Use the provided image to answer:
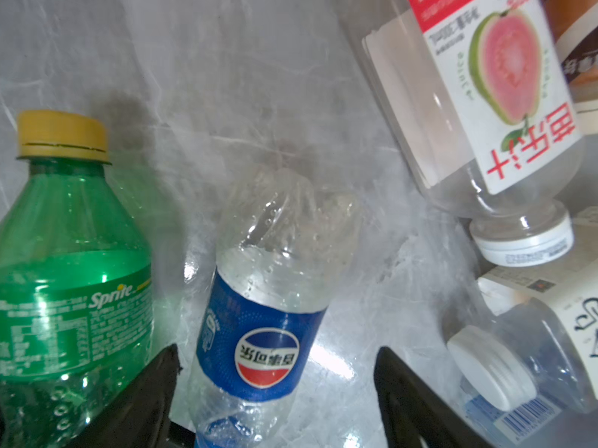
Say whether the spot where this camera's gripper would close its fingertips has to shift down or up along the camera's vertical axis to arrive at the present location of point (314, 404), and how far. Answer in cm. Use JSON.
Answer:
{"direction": "down", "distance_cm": 6.5}

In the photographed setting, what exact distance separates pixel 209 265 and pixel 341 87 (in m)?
0.126

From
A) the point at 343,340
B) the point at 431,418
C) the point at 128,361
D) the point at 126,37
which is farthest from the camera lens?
the point at 343,340

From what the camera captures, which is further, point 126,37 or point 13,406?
point 126,37

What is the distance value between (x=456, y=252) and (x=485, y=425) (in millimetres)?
104

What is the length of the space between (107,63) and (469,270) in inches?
9.80

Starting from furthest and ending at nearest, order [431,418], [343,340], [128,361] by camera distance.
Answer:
[343,340], [128,361], [431,418]

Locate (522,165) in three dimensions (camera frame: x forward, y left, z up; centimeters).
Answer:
(12.4, -10.0, 2.5)

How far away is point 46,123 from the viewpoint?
0.087m

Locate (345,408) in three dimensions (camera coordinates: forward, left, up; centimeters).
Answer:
(17.7, -3.0, -11.8)

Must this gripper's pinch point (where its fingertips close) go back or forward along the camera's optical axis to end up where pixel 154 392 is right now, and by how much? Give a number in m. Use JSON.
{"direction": "back", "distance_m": 0.022}

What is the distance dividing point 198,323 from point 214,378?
55 mm

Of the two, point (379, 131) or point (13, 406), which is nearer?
point (13, 406)

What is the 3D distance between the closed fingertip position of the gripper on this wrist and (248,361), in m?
0.012

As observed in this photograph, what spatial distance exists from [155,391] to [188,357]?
8.7cm

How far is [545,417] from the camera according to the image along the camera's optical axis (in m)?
0.161

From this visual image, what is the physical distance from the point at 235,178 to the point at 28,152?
0.088 m

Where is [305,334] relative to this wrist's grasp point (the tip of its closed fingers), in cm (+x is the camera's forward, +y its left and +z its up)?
(1.0, -1.1, 0.7)

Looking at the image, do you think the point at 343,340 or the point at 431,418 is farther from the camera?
the point at 343,340

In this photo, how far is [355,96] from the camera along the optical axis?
0.152 meters

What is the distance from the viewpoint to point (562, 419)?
0.516 feet

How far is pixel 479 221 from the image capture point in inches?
6.26

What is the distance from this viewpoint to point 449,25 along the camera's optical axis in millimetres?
110

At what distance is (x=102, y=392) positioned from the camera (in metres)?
0.094

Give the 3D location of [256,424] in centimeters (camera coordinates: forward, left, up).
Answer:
(10.8, 1.9, -8.1)

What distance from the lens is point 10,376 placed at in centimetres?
7.9

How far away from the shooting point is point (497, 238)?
148 millimetres
